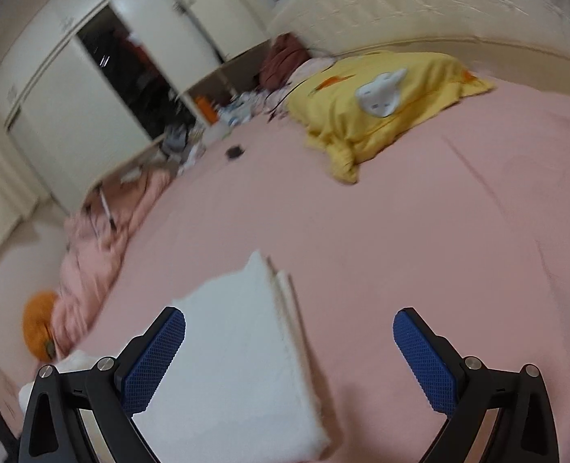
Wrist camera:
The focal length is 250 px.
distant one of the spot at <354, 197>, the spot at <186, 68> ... the spot at <186, 68>
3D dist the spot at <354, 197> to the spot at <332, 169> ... 93 mm
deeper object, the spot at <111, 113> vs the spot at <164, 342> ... the spot at <111, 113>
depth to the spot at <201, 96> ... 1376 mm
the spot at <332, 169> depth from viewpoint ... 427 mm
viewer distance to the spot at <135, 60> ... 1099 mm
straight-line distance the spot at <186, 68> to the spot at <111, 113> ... 566 mm
